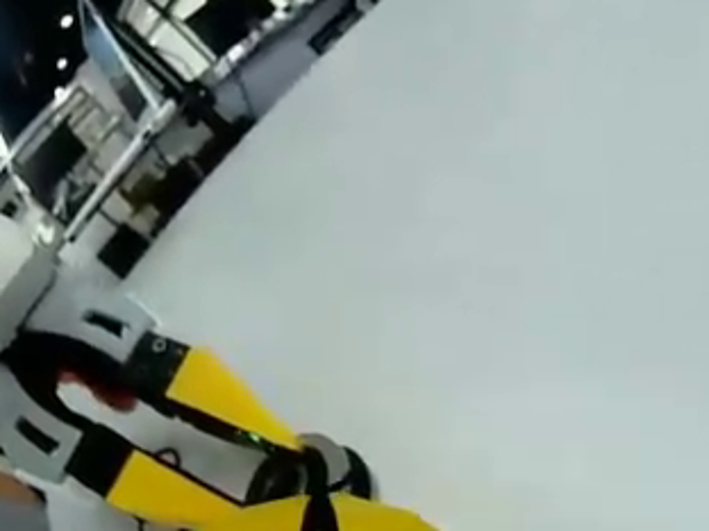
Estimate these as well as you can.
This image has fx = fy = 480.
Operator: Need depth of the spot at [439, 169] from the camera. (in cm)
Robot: 24.9
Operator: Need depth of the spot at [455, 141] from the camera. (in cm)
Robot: 25.8
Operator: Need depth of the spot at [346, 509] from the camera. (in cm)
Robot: 9.6
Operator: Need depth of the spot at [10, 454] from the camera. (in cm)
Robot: 13.4
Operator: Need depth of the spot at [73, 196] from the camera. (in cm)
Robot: 359.1
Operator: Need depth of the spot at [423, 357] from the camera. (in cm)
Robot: 16.7
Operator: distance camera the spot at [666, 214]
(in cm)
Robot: 13.4
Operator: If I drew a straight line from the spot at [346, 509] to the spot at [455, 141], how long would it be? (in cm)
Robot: 21.1
